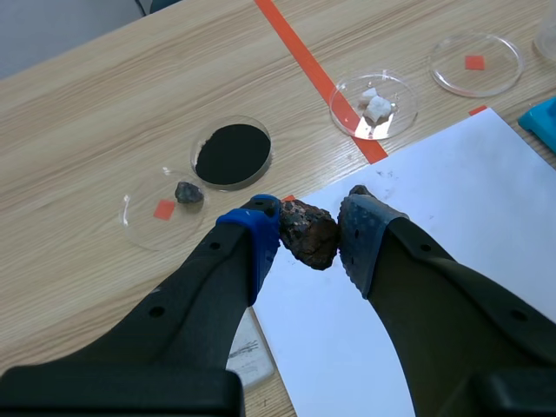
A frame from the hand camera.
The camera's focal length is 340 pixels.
Query: What is the distance between the camera and the point at column 275, row 179 in cm?
Result: approx. 35.2cm
Query: So which is further, the mineral @ column 308, row 235 or the iron filings @ column 232, row 154?
Result: the iron filings
Query: For this image, determine the depth of the point at column 466, row 115. (Unit: cm)
Result: approx. 34.8cm
Query: Estimate how far the mineral @ column 308, row 235 lies from the iron filings @ column 232, row 154 in the physical scene. (Unit: cm)
Result: approx. 24.8cm
